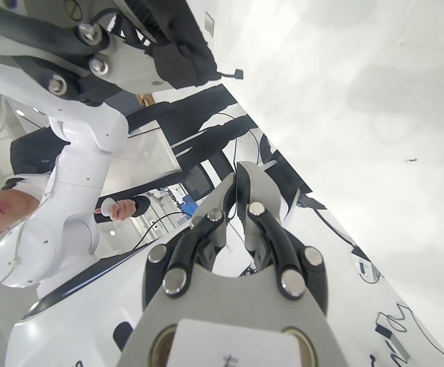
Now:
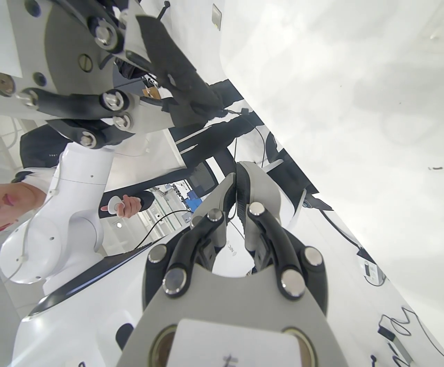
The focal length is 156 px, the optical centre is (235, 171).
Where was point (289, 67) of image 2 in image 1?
[278, 71]
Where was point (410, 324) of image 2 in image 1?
[405, 320]
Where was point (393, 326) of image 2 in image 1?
[389, 323]
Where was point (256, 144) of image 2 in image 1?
[251, 146]
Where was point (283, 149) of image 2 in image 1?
[276, 150]
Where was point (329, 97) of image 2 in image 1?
[315, 98]
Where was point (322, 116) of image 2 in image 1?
[310, 116]
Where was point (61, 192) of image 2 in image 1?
[57, 195]
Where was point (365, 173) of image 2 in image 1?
[351, 169]
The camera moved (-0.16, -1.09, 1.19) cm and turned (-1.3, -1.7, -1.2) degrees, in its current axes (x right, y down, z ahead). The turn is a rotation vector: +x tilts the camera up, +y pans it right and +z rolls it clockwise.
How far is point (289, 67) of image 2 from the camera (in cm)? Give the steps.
Same point in image 1: (278, 71)
Lens distortion: small
With the camera's turn undone = (278, 71) rotated by (1.3, 1.7, 1.2) degrees = (286, 66)
Disparity in x = 286 - 289 = -3 px, too small to triangulate
Estimated depth ≈ 29.1 cm
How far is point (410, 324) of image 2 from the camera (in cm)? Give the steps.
Same point in image 1: (405, 320)
Lens distortion: too large to triangulate
Estimated depth ≈ 126.7 cm
